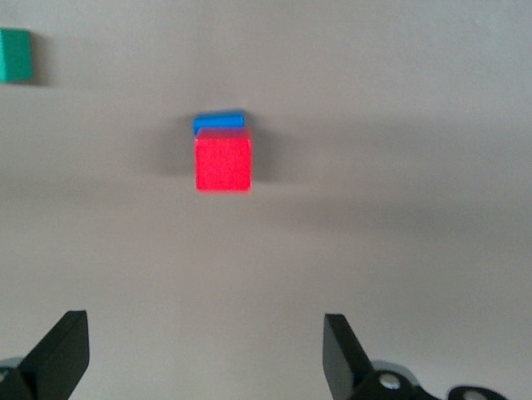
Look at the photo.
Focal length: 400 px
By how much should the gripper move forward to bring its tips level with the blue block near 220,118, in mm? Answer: About 244 mm, forward only.
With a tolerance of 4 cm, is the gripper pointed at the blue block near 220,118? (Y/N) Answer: N
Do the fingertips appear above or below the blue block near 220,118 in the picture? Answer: The fingertips appear below the blue block near 220,118 in the picture.
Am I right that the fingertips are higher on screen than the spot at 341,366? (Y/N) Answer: Y.
